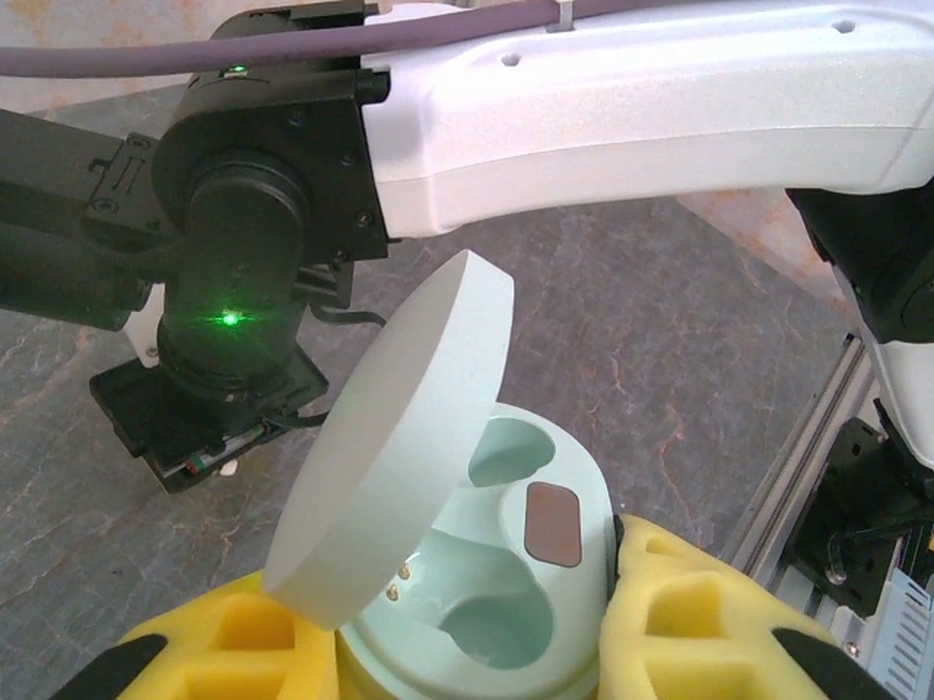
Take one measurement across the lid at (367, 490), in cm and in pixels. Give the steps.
Actual size ~ 4.9 cm
Opposite edges: (296, 610), (500, 270)
Size in pixels = sqrt((500 - 296)**2 + (610 - 270)**2) = 397 px
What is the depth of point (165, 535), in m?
0.338
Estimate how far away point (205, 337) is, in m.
0.225
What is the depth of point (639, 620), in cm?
6.2
